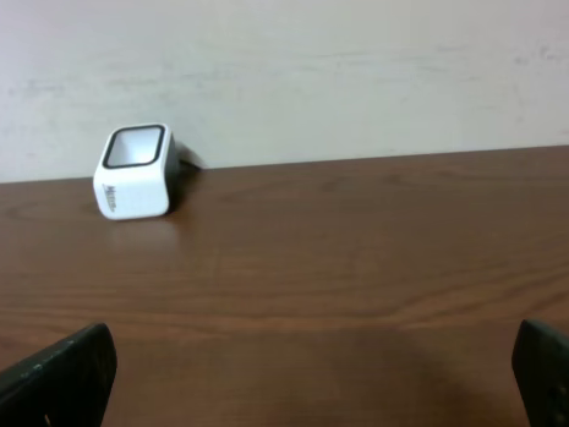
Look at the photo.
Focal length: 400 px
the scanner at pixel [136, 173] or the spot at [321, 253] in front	The spot at [321, 253].
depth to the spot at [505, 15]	20 in.
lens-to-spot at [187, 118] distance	24 in.
